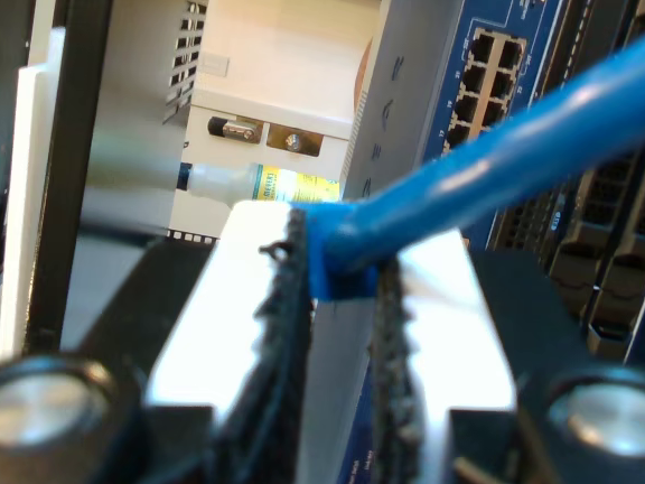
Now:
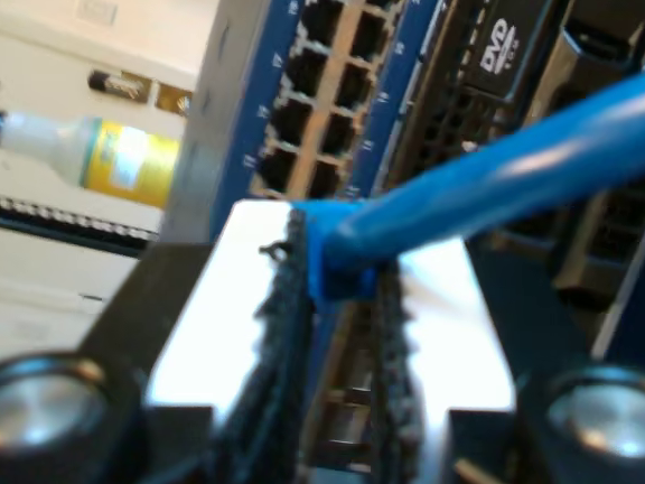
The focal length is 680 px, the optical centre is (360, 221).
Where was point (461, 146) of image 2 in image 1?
hidden
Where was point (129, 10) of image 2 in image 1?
[241, 61]
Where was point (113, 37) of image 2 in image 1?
[228, 86]
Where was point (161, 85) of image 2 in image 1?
[272, 126]
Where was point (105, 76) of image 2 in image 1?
[224, 122]
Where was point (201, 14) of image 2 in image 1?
[304, 58]
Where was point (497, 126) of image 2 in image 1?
hidden
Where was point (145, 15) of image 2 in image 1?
[254, 64]
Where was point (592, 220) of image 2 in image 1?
[637, 211]
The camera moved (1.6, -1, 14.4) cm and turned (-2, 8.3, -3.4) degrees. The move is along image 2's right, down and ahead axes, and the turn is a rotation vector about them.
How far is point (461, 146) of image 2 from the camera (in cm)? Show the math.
Match in image 1: hidden, so can't triangulate
Depth ≈ 19.6 cm
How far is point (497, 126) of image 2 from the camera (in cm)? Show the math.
Match in image 1: hidden, so can't triangulate
Depth ≈ 19.6 cm
